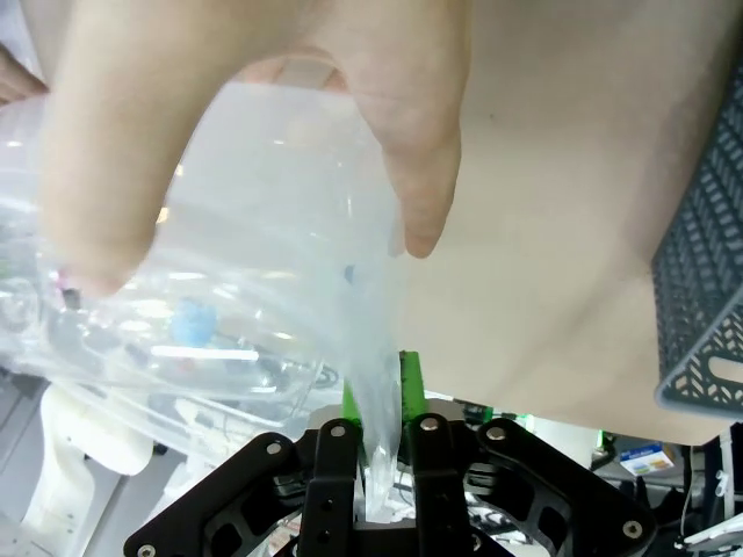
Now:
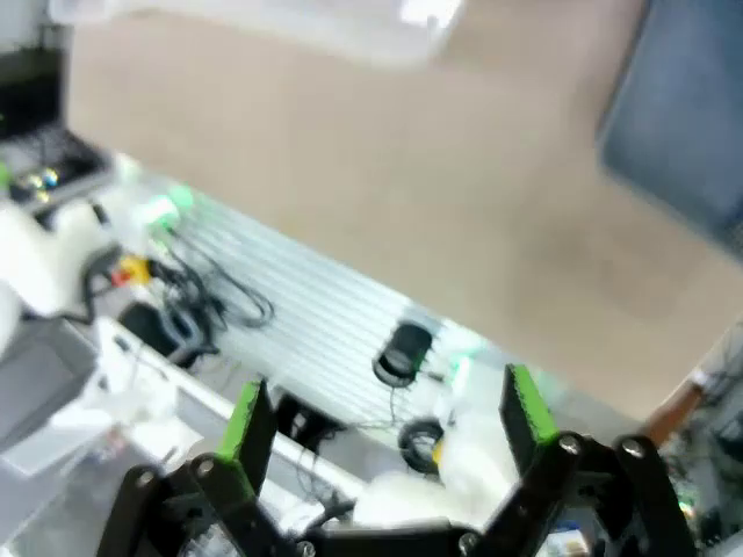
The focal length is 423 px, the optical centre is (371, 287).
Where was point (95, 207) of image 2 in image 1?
[131, 353]
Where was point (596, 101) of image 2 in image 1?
[656, 239]
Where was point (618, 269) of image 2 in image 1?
hidden
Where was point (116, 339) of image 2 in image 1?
[196, 415]
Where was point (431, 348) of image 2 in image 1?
hidden
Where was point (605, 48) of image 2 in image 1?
[671, 176]
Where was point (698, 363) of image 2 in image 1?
out of view
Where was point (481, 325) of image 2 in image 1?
[543, 413]
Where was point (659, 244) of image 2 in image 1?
hidden
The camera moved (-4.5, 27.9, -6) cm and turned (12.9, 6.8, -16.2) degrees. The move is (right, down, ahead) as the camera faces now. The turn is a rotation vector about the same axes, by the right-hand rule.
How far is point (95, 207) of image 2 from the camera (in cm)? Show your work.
Same point in image 1: (131, 353)
Lens distortion: too large to triangulate
Depth ≈ 66.9 cm
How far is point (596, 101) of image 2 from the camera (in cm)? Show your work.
Same point in image 1: (656, 239)
Lens distortion: too large to triangulate
Depth ≈ 36.3 cm
